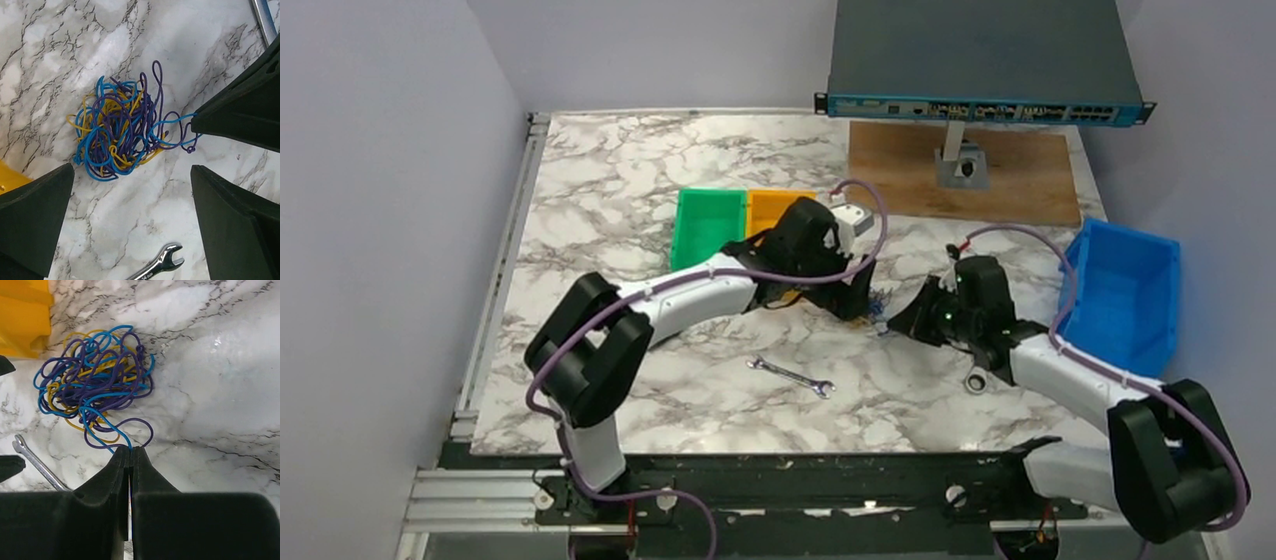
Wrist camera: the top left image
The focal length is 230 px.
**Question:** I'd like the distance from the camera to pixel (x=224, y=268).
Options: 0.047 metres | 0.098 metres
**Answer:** 0.098 metres

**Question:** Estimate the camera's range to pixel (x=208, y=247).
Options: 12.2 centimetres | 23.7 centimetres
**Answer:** 12.2 centimetres

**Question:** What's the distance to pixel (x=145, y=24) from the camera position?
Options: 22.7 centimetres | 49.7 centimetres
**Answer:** 22.7 centimetres

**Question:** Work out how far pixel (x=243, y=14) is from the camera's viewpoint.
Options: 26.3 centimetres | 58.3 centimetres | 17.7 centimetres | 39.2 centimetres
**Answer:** 26.3 centimetres

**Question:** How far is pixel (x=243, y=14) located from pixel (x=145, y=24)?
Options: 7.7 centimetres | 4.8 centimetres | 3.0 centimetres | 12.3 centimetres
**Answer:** 12.3 centimetres

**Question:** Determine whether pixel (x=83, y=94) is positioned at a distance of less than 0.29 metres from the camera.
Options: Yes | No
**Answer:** Yes

